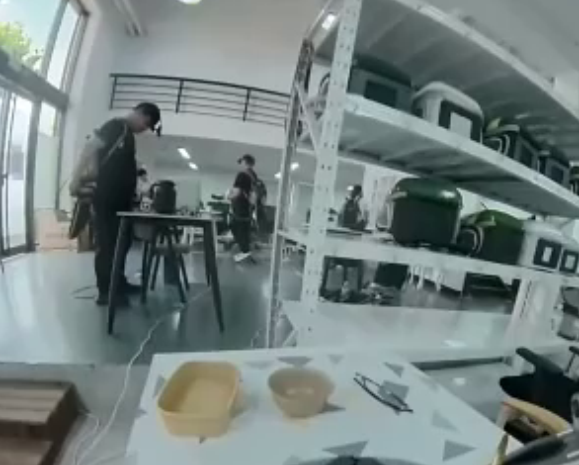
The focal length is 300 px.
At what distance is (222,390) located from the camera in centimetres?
48.6

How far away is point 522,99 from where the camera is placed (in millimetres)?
1126

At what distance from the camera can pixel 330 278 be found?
3.102 m

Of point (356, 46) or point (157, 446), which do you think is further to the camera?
point (356, 46)

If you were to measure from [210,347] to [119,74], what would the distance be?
21.276ft

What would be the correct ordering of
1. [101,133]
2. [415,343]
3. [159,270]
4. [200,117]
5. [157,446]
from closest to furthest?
[157,446] → [415,343] → [101,133] → [159,270] → [200,117]

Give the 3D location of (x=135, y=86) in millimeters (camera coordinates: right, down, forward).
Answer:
(-3165, -3067, 5960)

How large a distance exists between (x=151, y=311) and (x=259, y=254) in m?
2.534

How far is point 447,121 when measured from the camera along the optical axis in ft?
3.355

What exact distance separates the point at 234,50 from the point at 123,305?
5638 mm

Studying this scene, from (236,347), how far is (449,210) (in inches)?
53.85

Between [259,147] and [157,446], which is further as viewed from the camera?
[259,147]

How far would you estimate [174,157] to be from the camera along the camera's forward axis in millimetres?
6253

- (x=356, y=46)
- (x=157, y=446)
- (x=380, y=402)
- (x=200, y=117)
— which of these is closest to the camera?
(x=157, y=446)

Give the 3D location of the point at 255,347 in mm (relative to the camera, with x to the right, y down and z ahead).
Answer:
(-218, 676, 1709)

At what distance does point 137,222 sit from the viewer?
175.4 centimetres

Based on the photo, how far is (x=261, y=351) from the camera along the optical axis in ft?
2.224

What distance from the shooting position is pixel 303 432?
393mm

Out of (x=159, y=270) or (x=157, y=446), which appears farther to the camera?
(x=159, y=270)

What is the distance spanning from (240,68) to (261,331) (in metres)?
5.762

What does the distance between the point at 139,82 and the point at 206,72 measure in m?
1.380

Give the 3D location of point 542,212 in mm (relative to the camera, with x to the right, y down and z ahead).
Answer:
(1683, -230, 1620)

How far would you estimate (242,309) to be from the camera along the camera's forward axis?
2.397 m
